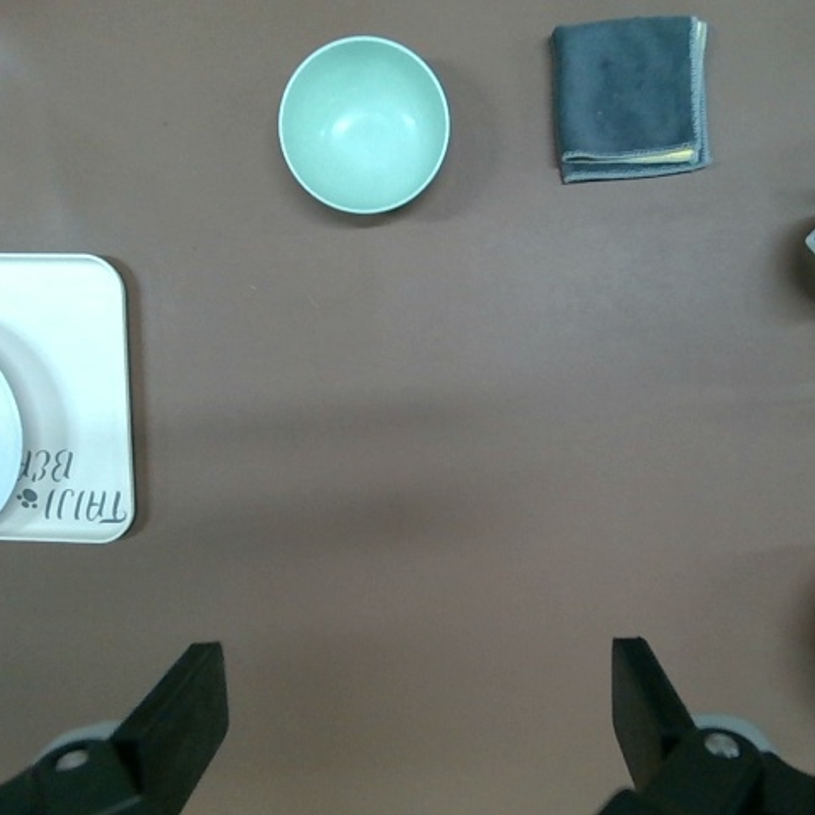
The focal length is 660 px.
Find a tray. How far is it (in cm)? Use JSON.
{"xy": [43, 313], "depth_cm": 59.5}
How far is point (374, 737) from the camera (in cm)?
63.0
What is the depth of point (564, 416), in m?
0.584
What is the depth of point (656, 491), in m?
0.588
